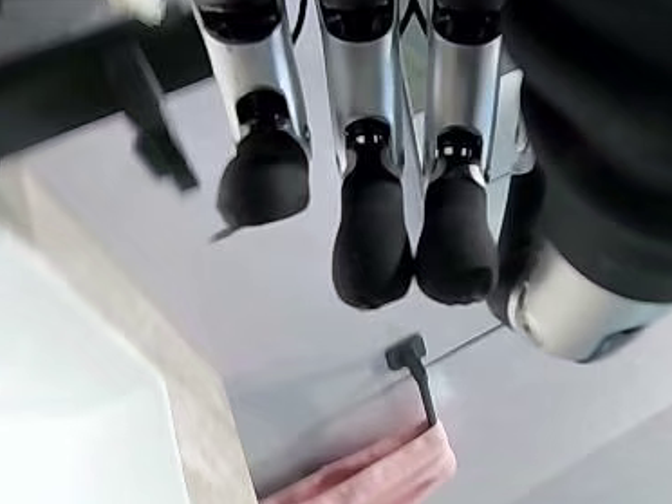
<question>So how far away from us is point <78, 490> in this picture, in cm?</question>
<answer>37.9</answer>
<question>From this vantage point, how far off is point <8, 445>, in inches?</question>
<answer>15.1</answer>
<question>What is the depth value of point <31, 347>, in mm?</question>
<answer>430</answer>
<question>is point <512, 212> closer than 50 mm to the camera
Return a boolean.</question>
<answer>False</answer>
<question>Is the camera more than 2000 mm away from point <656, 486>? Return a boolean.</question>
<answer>False</answer>
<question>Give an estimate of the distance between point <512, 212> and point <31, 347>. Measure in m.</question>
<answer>0.399</answer>
